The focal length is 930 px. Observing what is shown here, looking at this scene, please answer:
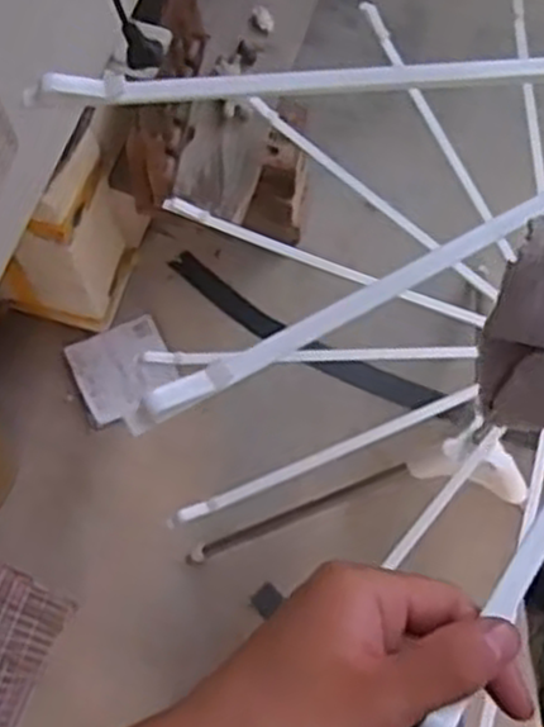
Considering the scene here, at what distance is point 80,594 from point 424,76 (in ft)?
4.12

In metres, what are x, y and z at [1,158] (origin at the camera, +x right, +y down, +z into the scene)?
(-0.196, -0.148, 0.661)

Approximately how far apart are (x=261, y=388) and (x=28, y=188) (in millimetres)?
853

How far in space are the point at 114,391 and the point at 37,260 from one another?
0.25 m

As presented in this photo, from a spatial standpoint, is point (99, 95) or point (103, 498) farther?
point (103, 498)

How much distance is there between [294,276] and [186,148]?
355 mm

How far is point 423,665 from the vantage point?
11.97 inches

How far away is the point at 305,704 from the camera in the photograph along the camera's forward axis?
299mm

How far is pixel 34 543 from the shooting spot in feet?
4.91

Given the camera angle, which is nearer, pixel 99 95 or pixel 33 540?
pixel 99 95

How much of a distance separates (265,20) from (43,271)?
51.4 centimetres

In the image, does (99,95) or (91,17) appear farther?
(91,17)

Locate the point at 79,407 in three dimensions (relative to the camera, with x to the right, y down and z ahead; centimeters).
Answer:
(-31.4, 7.0, 151.2)

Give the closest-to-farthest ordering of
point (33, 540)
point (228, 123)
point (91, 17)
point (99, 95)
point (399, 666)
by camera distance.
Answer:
point (399, 666) → point (99, 95) → point (91, 17) → point (228, 123) → point (33, 540)

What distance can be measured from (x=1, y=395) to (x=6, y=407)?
22mm

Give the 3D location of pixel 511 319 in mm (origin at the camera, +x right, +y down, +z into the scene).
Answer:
(100, -19, 394)

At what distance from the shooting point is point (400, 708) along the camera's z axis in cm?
30.3

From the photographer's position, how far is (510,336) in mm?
400

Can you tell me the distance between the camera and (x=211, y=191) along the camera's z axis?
1305 millimetres

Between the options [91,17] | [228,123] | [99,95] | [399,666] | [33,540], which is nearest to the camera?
[399,666]

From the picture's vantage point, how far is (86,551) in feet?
4.95

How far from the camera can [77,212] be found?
3.979 ft

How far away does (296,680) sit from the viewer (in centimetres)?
30.2
